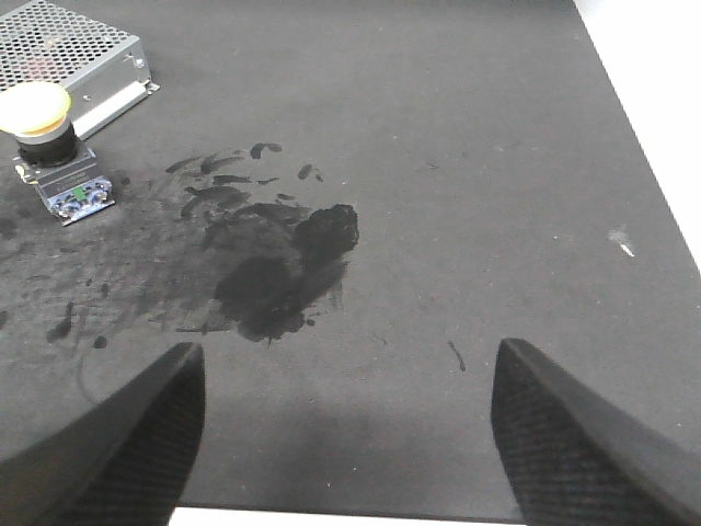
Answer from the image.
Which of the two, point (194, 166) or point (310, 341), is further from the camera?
point (194, 166)

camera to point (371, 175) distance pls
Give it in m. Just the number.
0.365

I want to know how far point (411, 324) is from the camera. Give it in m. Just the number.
0.292

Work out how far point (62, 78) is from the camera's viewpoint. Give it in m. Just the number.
0.360

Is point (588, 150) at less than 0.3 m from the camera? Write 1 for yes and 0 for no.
0

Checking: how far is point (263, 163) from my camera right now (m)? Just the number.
0.369

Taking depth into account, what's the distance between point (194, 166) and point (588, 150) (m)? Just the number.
0.274

